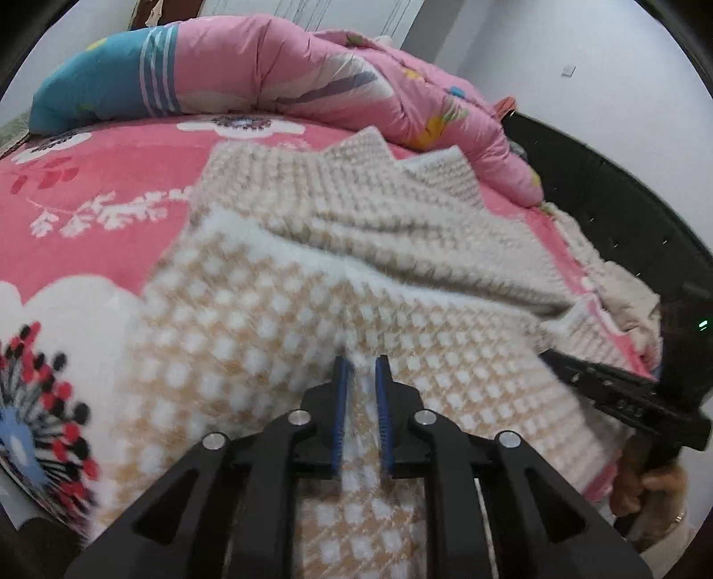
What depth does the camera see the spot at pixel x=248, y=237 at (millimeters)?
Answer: Close to 119 mm.
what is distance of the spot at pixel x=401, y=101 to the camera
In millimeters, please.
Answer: Roughly 555 mm.
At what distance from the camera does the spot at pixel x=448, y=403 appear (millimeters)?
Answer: The depth is 122 mm.
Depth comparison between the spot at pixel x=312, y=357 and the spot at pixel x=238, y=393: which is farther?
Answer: That would be the spot at pixel x=312, y=357.
